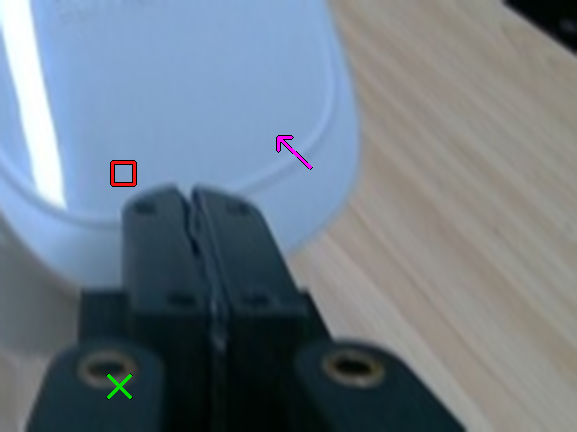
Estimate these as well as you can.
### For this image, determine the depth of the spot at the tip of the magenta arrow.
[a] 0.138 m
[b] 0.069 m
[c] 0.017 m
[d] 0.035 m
a

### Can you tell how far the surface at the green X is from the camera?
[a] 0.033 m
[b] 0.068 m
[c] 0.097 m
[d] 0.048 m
b

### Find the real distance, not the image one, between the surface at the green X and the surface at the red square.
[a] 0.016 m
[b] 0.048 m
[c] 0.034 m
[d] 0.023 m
b

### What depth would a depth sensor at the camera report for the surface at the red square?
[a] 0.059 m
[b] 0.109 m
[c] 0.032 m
b

